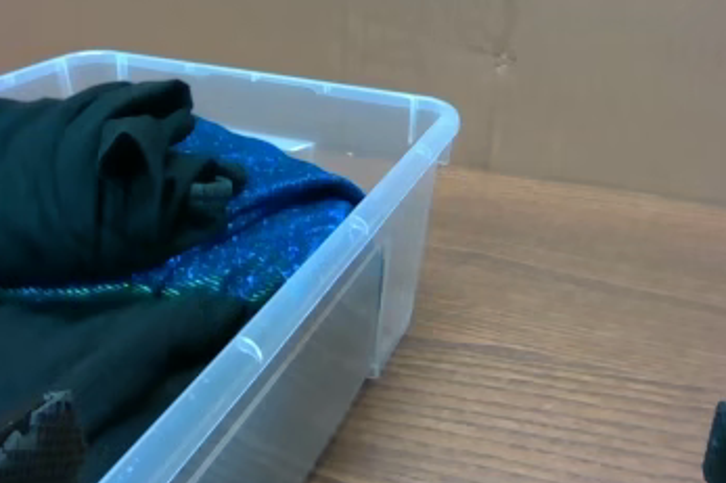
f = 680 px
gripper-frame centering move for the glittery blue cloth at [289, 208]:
left 0.050 meters, then down 0.072 meters
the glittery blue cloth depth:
0.318 meters
